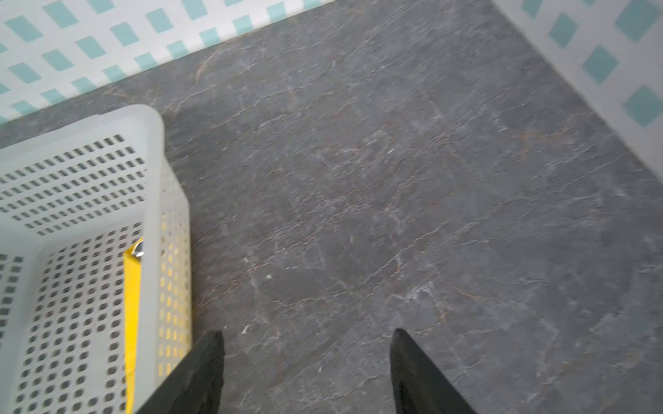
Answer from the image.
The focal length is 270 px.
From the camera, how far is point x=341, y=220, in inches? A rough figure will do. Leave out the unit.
11
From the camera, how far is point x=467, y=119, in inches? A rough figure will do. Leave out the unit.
12
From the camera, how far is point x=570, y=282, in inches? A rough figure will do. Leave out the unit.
9
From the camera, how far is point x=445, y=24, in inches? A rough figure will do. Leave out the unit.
14
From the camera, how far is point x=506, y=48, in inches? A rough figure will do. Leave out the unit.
13
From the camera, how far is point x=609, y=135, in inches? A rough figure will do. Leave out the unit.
11
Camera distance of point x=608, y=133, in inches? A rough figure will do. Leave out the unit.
11
